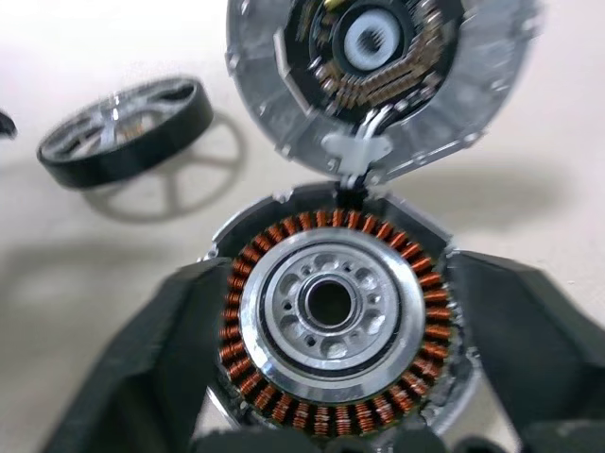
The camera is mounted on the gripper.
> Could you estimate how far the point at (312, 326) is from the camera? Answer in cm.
Depth: 11.8 centimeters.
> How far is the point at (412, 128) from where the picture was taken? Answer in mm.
It's about 123 millimeters away.
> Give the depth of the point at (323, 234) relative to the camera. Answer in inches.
Estimated at 5.2 inches.
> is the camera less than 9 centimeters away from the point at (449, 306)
no
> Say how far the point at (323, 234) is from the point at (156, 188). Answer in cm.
Around 10.3 centimeters, point to point.
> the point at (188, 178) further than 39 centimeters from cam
no
